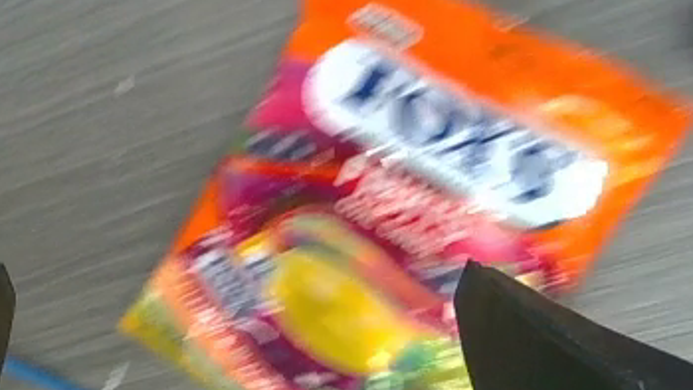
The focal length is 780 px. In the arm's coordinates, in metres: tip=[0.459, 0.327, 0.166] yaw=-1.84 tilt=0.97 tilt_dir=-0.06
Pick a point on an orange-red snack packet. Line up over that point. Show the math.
Orange-red snack packet: at (412, 244)
Where the gripper would land: (343, 266)
Error right in the picture ≈ 0.023 m
Error up in the picture ≈ 0.007 m
Picture right, in the arm's axes = (cos(yaw), sin(yaw)) = (cos(-1.84), sin(-1.84)) = (-0.266, -0.964)
Picture up, in the arm's axes = (-sin(yaw), cos(yaw)) = (0.964, -0.266)
Move = error right × picture right + error up × picture up = 0.023 × (-0.266, -0.964) + 0.007 × (0.964, -0.266) = (0.001, -0.024) m
Goal = tip + move = (0.459, 0.327) + (0.001, -0.024) = (0.460, 0.303) m
Distance to move = √(0.001² + (-0.024)²) = 0.024 m
Lined up before moving (within 0.02 m)? 0.024 ≥ 0.02, so no
